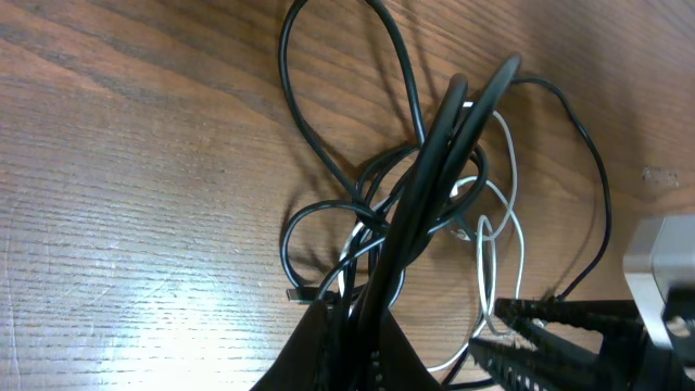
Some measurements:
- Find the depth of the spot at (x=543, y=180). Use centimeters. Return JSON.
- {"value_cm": 31.2}
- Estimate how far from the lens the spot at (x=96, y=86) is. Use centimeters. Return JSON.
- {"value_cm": 16.7}
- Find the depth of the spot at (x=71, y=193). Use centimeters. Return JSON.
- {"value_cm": 17.0}
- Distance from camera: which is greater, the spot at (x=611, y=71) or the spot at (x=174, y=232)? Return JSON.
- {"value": "spot at (x=611, y=71)"}
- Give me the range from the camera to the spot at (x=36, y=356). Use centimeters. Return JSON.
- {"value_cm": 17.5}
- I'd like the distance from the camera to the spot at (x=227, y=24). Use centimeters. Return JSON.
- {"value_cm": 18.6}
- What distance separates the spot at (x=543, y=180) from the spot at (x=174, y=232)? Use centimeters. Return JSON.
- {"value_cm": 29.5}
